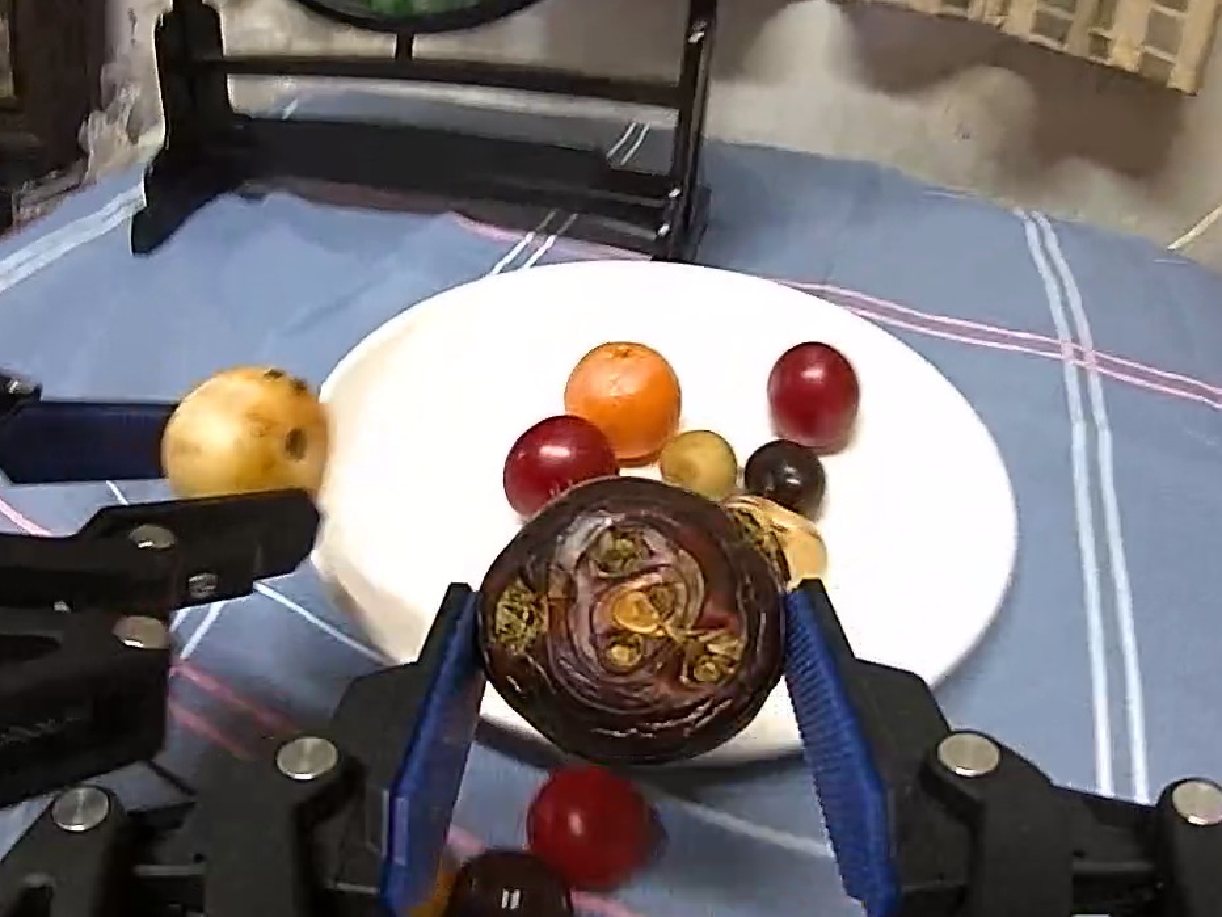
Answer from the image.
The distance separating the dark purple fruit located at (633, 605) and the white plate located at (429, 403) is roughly 9 inches.
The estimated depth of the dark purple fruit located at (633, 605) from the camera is 4 inches.
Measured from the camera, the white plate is 13 inches away.
